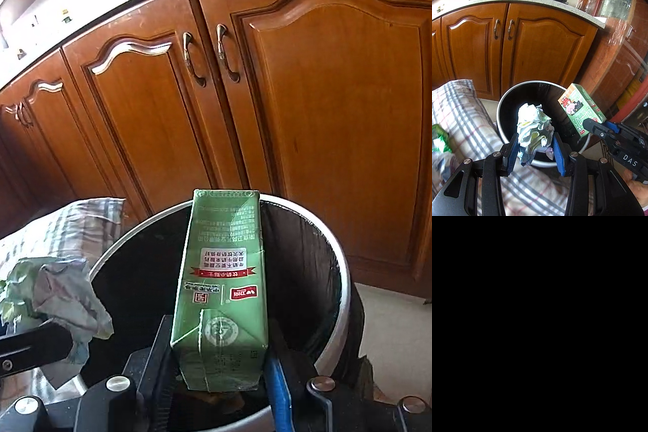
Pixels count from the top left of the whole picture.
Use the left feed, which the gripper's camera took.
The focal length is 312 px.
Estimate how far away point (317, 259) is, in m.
0.229
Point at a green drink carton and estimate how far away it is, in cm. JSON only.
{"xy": [222, 281], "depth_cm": 11.3}
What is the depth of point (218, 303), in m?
0.107
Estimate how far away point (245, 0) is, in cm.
38.0
